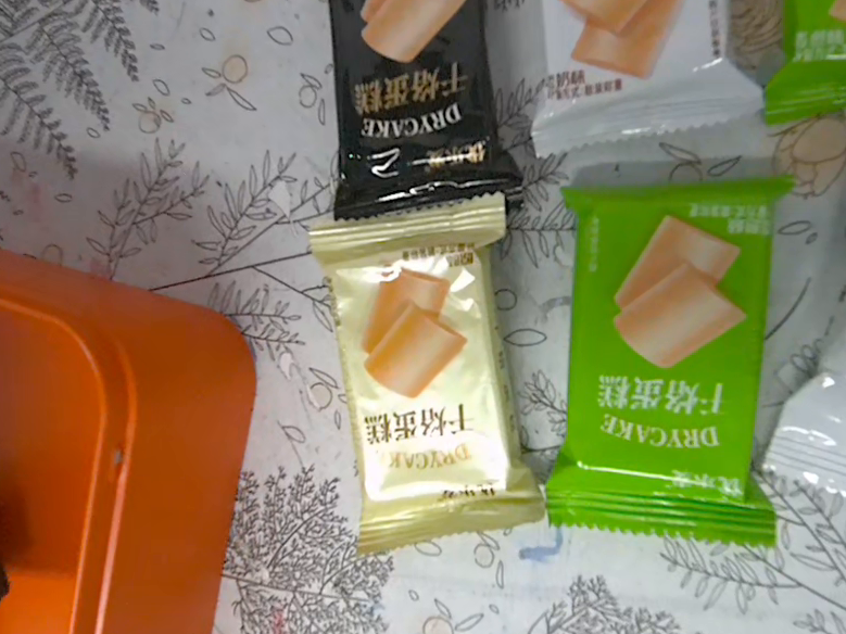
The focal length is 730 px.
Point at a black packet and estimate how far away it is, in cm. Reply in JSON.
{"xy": [416, 114], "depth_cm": 18.9}
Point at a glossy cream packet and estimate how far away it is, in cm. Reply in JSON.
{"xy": [409, 263], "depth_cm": 18.7}
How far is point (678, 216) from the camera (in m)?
0.172
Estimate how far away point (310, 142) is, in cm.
21.6
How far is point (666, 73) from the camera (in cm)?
17.2
